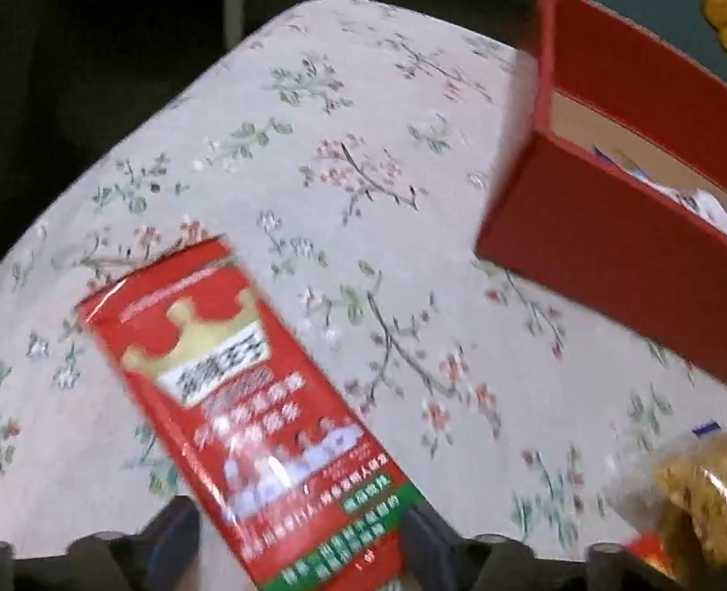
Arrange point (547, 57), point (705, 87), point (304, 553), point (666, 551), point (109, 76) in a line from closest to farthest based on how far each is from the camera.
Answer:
1. point (304, 553)
2. point (666, 551)
3. point (547, 57)
4. point (705, 87)
5. point (109, 76)

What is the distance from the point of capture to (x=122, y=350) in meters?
0.162

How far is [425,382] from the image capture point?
187mm

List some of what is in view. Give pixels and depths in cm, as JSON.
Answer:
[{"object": "red crown packet", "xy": [253, 420], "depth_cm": 15.8}]

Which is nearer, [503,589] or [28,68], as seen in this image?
[503,589]

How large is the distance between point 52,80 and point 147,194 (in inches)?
9.66

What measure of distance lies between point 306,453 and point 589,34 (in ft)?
0.965

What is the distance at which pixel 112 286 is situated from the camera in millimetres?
175

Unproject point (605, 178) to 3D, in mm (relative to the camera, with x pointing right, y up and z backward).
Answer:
(83, 43, -169)

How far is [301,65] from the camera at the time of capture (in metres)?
0.277

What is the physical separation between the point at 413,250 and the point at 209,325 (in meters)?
0.089

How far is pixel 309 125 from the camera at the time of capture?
25.0cm

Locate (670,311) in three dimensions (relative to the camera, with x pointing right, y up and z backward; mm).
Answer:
(131, -1, -202)

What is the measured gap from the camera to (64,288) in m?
0.176

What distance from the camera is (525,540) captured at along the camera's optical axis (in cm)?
16.3

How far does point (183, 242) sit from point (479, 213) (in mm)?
128

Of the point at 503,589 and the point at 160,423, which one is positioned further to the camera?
the point at 160,423

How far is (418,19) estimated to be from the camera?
33.8 cm
